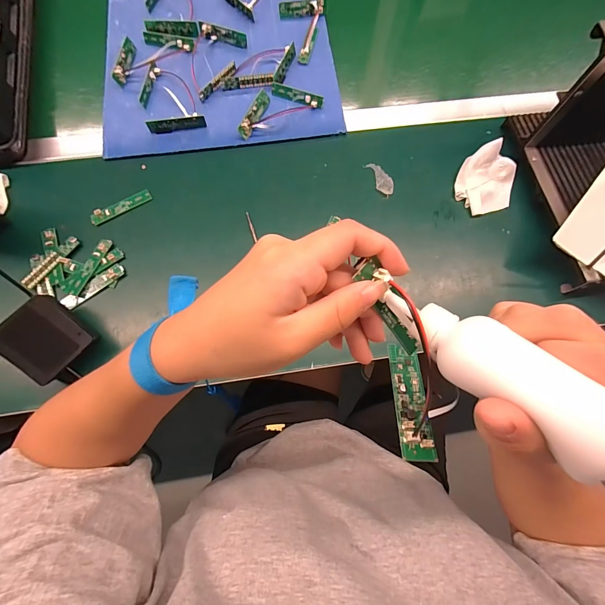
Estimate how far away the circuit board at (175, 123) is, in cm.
47.1
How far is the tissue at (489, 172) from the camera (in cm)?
45.8
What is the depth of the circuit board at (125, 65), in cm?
49.9
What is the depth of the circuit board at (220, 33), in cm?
52.1
